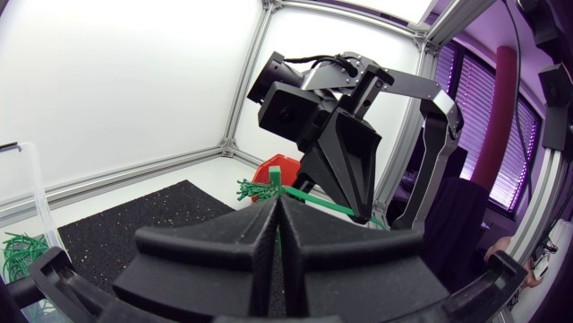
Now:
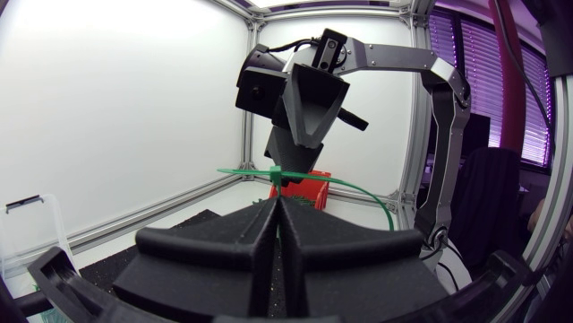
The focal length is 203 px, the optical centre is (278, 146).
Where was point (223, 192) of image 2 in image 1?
[201, 164]
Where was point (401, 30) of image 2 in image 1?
[411, 52]
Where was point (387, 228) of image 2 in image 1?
hidden
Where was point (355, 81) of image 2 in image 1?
hidden
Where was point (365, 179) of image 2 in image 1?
hidden
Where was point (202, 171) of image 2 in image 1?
[186, 140]
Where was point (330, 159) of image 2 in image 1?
hidden
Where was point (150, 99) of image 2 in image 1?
[153, 54]
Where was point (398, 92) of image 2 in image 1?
[393, 107]
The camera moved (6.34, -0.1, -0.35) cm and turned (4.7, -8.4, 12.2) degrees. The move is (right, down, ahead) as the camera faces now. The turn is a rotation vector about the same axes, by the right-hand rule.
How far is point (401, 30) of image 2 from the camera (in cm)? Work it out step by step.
In image 1: (411, 52)
Lens distortion: too large to triangulate
Depth by eye ≈ 59.5 cm
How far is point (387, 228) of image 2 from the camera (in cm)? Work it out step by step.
In image 1: hidden, so can't triangulate
Depth by eye ≈ 54.8 cm
